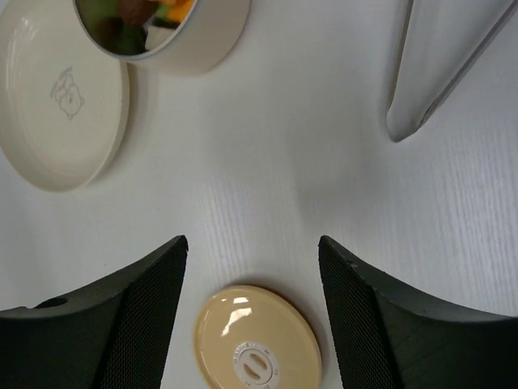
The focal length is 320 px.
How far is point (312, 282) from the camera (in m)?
0.244
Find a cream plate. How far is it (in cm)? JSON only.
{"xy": [57, 104], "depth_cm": 32.8}
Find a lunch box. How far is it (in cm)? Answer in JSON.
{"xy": [210, 44], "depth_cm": 22.4}
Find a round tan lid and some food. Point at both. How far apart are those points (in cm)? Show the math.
Round tan lid: at (257, 350), depth ≈ 26.3 cm
Food: at (137, 13), depth ≈ 24.2 cm
Offset in the image plane ≈ 28.5 cm
Depth offset = 26.3 - 24.2 = 2.1 cm
Straight-line distance = √(offset in the image plane² + depth offset²) = √(28.5² + 2.1²) = 28.6 cm
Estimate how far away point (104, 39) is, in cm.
22.6
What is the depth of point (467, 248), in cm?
19.9
